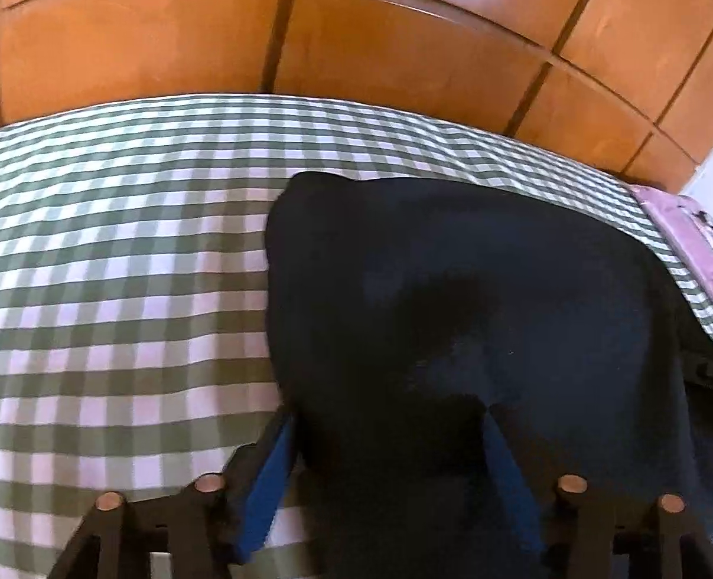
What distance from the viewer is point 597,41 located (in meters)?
0.382

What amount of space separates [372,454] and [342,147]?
265 millimetres

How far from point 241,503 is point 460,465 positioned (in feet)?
0.240

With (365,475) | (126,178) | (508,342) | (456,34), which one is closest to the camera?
(365,475)

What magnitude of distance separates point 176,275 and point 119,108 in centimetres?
26.0

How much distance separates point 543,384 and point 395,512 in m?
0.075

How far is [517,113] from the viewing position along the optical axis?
19.56 inches

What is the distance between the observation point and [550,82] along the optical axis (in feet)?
1.477

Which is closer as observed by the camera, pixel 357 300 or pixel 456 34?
pixel 357 300

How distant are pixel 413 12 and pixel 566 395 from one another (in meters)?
0.441

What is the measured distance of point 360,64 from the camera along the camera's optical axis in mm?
391

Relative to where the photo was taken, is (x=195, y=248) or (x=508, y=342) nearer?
(x=508, y=342)

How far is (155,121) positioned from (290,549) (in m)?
0.350

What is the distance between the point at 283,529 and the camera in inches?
4.51

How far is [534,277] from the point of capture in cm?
15.0

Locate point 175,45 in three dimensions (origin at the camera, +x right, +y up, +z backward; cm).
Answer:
(-21.2, 27.9, -30.8)

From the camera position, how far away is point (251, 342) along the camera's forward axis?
170 mm

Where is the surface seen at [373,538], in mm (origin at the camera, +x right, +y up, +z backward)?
(4, -81, -99)

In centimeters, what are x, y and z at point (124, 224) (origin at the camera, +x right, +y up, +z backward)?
(-14.9, 4.3, -19.7)

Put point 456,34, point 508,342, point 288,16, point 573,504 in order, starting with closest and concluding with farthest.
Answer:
1. point 573,504
2. point 508,342
3. point 288,16
4. point 456,34

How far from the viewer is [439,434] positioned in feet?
0.361

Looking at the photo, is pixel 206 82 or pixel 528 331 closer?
pixel 528 331

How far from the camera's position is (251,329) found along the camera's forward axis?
0.576 ft
